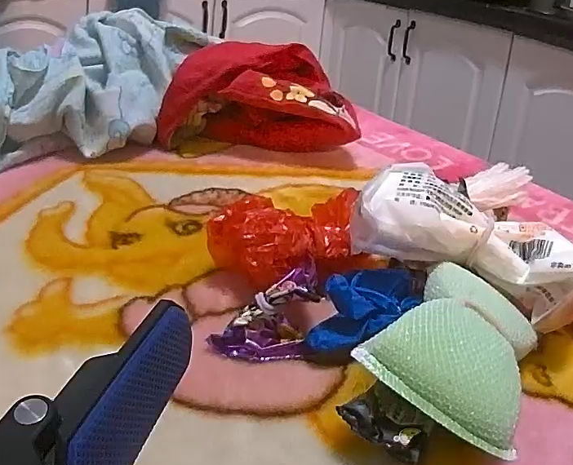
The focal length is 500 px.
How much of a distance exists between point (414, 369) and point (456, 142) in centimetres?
113.8

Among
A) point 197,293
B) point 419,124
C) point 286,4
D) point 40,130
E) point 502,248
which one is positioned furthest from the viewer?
point 286,4

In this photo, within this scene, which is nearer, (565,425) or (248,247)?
(565,425)

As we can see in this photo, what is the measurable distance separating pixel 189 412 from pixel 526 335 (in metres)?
0.194

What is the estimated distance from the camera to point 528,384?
0.269m

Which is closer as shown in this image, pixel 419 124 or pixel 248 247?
pixel 248 247

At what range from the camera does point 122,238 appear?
39.1cm

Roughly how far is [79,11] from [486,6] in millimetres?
1133

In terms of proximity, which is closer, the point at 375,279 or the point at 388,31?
the point at 375,279

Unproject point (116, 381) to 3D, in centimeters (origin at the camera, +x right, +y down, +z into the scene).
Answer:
(-3.2, 2.8, 8.6)

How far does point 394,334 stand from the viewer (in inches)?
8.99

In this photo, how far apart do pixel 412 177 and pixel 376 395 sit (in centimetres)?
14.8

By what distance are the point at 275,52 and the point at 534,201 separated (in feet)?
1.109

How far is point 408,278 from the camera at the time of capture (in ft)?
1.024

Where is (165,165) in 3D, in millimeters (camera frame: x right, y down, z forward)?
(-131, -69, 526)

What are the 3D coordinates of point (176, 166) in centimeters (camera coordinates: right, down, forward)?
(-11.8, -6.8, 52.3)

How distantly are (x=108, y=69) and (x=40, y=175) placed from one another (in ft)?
0.504

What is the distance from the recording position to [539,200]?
508mm

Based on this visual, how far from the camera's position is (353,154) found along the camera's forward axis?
0.586 metres

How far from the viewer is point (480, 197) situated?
39.0 centimetres

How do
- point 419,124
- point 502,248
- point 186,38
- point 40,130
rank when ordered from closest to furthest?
1. point 502,248
2. point 40,130
3. point 186,38
4. point 419,124

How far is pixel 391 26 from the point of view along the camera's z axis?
137.6 centimetres

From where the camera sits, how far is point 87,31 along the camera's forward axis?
1.917ft
